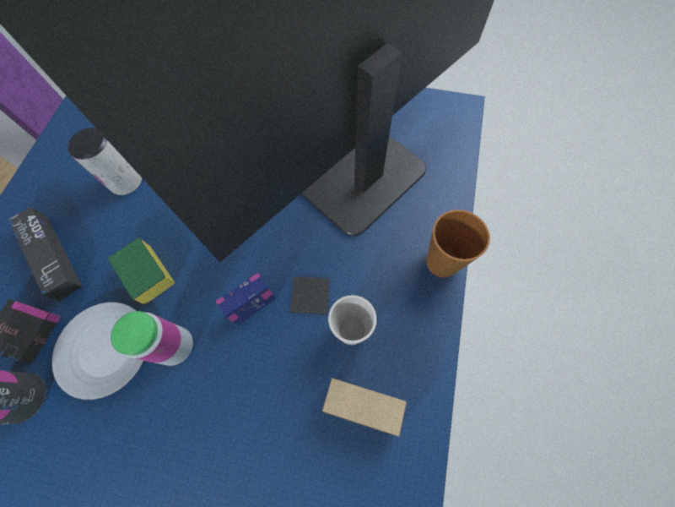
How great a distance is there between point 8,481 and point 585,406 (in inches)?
64.48

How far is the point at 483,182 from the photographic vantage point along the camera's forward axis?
5.635 feet

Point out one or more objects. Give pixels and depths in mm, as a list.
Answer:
- cup (456,242): 626 mm
- jar (150,339): 478 mm
- monitor (251,97): 359 mm
- plate (92,354): 598 mm

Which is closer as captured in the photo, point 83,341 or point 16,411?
point 16,411

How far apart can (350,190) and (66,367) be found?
563 millimetres

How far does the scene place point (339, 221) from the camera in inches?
26.45

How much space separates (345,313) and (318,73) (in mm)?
351

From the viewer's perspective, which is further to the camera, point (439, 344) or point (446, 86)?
point (446, 86)

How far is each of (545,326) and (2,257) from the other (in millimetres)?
1677

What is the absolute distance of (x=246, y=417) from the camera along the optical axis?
56.1 centimetres

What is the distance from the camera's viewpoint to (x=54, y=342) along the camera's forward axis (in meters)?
0.611

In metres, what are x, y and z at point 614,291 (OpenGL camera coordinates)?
(1.147, -0.159, -1.504)

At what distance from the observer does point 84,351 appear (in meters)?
0.601

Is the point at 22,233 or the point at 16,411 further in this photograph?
the point at 22,233

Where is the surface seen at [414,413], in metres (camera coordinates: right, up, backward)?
(0.118, -0.245, -0.556)

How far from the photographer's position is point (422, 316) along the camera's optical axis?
61.2 cm

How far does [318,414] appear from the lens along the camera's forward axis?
1.835 feet

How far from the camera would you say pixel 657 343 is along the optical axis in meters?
1.423
